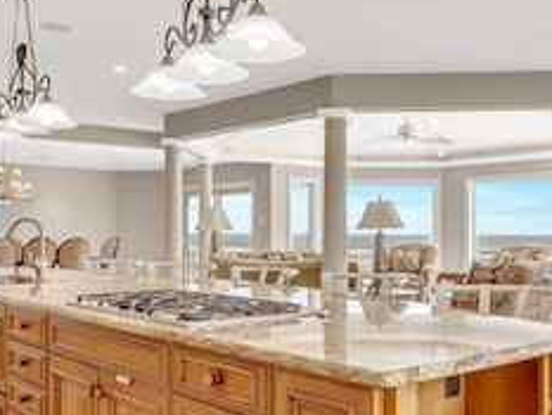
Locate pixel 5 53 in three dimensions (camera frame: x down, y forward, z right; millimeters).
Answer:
(-1166, 5457, -2061)

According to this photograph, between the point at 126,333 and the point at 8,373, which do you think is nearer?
the point at 126,333

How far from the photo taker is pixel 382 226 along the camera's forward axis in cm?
776

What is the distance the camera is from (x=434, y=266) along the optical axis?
983 centimetres

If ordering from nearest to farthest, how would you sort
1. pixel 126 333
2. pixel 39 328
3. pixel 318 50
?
1. pixel 126 333
2. pixel 39 328
3. pixel 318 50

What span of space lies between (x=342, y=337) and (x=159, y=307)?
0.76 metres

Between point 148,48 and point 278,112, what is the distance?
1.68m

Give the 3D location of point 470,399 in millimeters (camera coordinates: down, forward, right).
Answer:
(538, 1919, 542)

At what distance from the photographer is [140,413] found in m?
2.03

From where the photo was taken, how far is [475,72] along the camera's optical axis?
586 centimetres

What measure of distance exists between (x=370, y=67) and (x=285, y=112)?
3.48 ft

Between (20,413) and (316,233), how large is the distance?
9.52 m

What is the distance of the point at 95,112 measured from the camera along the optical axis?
318 inches

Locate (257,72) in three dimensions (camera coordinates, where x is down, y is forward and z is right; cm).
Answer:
(-113, 598, -16)

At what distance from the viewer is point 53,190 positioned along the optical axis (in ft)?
43.5

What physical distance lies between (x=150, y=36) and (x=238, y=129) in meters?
2.34

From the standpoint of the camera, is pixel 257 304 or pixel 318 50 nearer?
pixel 257 304

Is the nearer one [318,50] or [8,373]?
[8,373]

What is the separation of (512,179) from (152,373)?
9.76 metres

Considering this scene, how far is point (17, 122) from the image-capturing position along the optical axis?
3734 millimetres

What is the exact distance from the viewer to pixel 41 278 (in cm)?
368

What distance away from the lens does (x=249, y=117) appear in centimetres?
691

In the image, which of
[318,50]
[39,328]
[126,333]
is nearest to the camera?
[126,333]
